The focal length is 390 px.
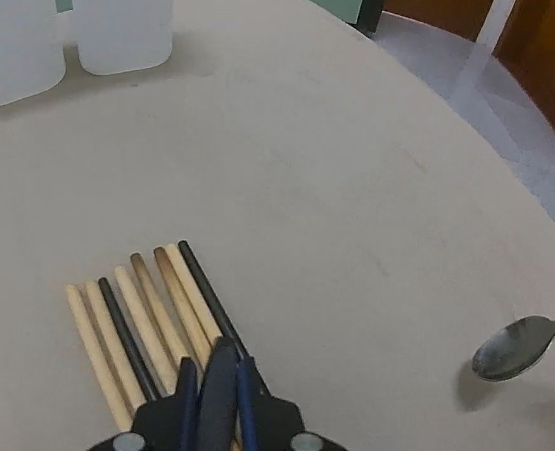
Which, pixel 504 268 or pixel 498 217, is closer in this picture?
pixel 504 268

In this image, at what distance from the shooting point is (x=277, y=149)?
0.208 m

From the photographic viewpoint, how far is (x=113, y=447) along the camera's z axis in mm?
67

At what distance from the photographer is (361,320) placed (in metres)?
0.154

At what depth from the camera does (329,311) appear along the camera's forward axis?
154mm

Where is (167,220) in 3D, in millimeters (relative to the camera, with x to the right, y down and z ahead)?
(-48, -3, 166)

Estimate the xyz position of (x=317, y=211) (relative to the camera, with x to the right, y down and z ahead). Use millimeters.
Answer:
(19, -7, 186)

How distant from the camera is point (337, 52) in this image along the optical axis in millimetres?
304

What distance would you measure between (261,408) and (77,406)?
0.071m

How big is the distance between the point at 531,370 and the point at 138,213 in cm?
20.7

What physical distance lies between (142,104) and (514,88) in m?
2.236

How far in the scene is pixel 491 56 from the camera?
2.042 m

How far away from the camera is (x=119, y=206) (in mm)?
166

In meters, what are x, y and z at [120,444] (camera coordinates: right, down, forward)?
(-0.032, 0.046, 0.068)

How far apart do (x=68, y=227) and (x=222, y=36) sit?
0.209 meters

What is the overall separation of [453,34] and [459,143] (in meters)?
2.373

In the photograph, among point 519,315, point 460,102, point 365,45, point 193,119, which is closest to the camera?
point 519,315

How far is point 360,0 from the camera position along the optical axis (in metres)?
1.428

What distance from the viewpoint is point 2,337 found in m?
0.118

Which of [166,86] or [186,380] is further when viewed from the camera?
[166,86]

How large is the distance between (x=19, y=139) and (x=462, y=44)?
246.2 cm

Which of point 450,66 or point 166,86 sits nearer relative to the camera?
point 166,86

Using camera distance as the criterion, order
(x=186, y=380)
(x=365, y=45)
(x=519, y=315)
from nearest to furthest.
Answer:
(x=186, y=380) → (x=519, y=315) → (x=365, y=45)
